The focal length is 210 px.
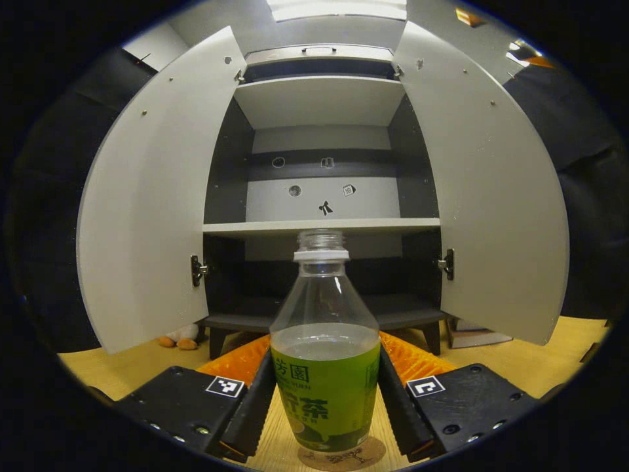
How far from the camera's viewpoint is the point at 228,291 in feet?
1.474

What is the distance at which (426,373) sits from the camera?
74mm

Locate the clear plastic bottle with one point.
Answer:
(325, 348)

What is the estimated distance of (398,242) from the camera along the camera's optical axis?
57.1cm

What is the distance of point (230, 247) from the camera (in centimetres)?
48.7

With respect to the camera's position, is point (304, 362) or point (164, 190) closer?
point (304, 362)

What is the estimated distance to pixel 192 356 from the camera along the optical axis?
1.191ft

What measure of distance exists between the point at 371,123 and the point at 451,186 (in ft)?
1.530

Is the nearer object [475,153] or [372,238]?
[475,153]

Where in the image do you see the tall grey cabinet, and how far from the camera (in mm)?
(322, 164), 625 mm

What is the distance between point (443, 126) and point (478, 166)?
12.9cm

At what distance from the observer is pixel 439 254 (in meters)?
0.346

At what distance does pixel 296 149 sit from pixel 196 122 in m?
0.387

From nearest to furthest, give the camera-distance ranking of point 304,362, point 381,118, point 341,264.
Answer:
1. point 304,362
2. point 341,264
3. point 381,118

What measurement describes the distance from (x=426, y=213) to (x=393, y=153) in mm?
314

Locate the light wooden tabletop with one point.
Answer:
[564, 360]

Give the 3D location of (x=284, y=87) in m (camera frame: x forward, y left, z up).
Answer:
(0.428, 0.091, 0.450)

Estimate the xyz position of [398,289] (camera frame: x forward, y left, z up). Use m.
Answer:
(0.570, -0.245, -0.178)

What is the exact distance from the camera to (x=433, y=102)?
0.285 metres

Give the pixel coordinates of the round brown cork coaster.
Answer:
(342, 455)

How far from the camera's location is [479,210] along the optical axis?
0.229 m
